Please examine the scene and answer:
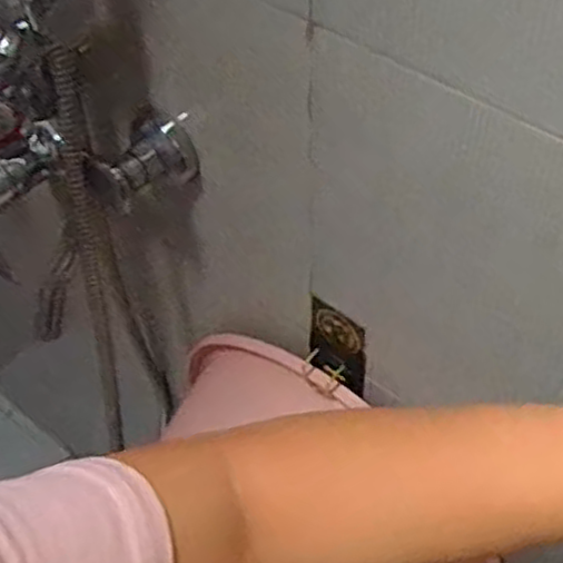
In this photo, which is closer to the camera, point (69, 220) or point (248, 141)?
point (248, 141)

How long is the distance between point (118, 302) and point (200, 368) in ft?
0.326

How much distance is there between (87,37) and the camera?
552mm

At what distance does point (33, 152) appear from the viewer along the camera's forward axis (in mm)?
626

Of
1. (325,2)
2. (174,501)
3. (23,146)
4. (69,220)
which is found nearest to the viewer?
(174,501)

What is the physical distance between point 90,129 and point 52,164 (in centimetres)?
5.2

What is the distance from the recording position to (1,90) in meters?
0.596

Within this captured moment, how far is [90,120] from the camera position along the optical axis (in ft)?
2.136

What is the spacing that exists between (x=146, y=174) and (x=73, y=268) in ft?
0.484

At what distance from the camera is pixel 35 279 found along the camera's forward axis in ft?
2.435

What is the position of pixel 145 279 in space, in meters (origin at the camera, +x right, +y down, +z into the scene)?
(-0.123, -0.002, 0.758)

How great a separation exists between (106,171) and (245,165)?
10.8cm

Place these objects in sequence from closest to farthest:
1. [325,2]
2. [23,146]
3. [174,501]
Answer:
[174,501] → [325,2] → [23,146]

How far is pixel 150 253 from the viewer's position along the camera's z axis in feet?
2.395

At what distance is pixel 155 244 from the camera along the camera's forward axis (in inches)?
28.43

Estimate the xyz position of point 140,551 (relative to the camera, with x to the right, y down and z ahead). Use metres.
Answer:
(-0.052, 0.099, 0.311)

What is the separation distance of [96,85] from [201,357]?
0.938 feet

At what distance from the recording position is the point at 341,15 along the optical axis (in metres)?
0.476

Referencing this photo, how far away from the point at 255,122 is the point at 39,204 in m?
0.188

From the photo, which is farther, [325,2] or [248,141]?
[248,141]

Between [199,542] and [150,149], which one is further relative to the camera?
[150,149]

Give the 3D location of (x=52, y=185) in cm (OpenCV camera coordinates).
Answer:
(-17.6, -7.4, 64.8)

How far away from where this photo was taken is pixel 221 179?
66.4cm
